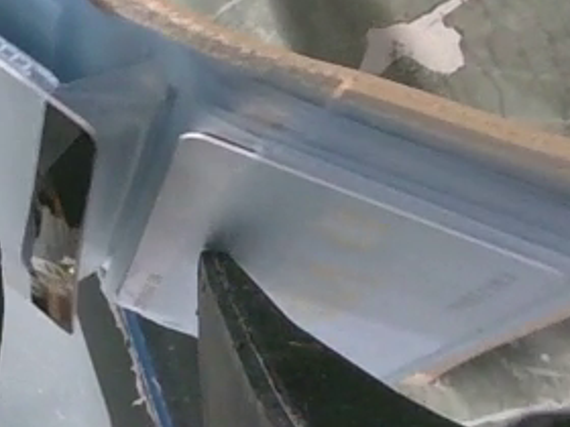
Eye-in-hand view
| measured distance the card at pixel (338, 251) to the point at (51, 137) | 0.045 meters |
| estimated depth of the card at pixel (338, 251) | 0.134 meters |
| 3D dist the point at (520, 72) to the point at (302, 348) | 0.092 meters |
